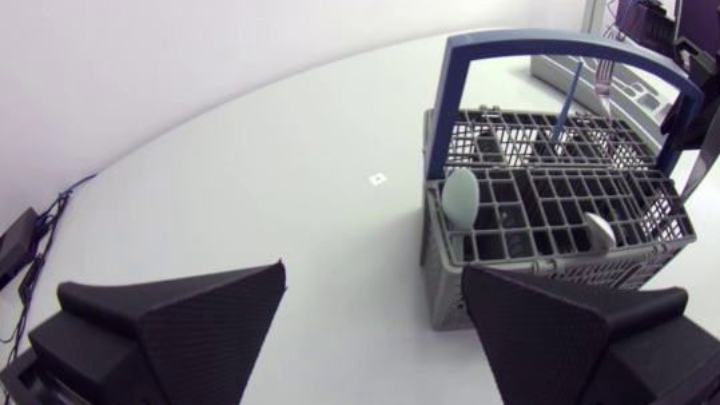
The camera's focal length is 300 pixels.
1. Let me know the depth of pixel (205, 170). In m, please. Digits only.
0.416
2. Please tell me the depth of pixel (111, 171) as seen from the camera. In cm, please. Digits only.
46.2
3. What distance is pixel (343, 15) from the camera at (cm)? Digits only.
56.9
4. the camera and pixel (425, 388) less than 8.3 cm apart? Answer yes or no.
no
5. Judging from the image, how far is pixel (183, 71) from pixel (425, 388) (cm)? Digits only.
62.2
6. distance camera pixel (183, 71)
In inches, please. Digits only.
18.7
